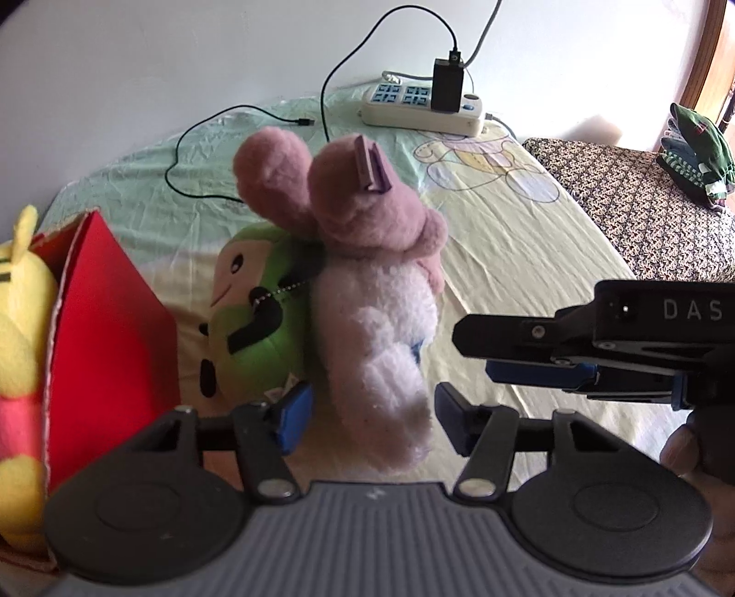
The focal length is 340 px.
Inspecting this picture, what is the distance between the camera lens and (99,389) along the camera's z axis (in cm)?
11.8

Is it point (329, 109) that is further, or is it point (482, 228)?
point (329, 109)

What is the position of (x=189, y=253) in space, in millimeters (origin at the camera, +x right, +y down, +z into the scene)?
(-179, -49, 287)

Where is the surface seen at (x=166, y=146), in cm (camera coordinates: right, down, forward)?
(-33.5, -25.0, 41.9)

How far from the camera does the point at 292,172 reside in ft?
0.494

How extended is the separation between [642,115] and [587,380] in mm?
1061

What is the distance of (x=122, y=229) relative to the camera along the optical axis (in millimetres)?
314

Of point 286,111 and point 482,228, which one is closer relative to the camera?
point 482,228

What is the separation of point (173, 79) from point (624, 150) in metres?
1.023

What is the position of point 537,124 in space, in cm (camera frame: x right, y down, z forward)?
(37.1, -42.1, 65.5)

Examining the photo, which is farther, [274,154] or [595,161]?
[595,161]

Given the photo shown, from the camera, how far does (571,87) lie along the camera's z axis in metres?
0.578

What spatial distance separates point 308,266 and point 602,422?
0.228m

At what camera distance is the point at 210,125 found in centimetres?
44.1

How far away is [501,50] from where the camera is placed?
0.486 metres

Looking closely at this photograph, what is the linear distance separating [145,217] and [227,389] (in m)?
0.287

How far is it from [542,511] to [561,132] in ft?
2.936

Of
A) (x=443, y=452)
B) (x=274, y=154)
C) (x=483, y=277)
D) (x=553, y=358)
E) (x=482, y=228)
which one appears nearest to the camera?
(x=553, y=358)

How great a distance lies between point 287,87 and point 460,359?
498mm

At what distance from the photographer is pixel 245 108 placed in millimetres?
456

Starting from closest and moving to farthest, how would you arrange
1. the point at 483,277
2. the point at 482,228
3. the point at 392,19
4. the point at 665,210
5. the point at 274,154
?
1. the point at 274,154
2. the point at 483,277
3. the point at 482,228
4. the point at 392,19
5. the point at 665,210

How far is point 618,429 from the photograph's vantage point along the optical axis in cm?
19.3

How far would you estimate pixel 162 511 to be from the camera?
0.147 feet
